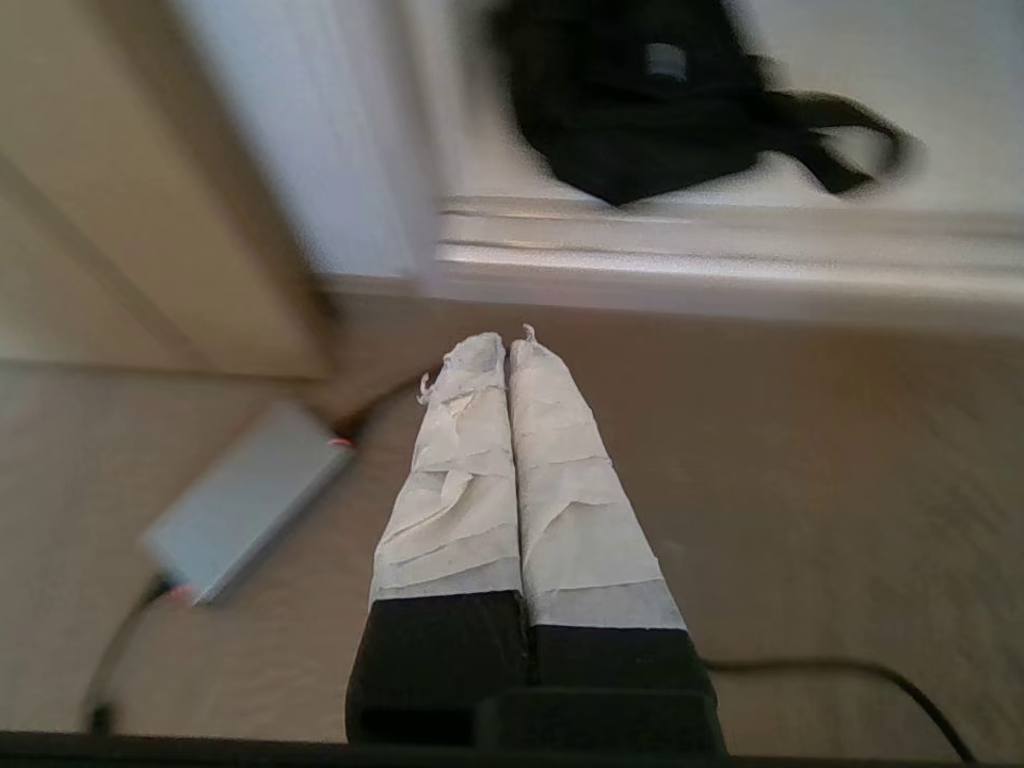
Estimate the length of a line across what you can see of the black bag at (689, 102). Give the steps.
Physical span ≈ 35.9 cm
Edge pixels: (512, 102), (856, 102)
Apparent span = 856 - 512 = 344 px
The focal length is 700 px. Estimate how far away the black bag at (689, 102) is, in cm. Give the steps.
Distance = focal length · physical span / apparent span = 700 · 35.9 / 344 = 73.1 cm
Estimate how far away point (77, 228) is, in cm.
56.9
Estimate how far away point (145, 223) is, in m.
0.550
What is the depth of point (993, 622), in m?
0.636
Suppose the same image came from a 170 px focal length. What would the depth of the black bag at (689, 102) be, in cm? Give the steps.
Distance = focal length · physical span / apparent span = 170 · 35.9 / 344 = 17.7 cm
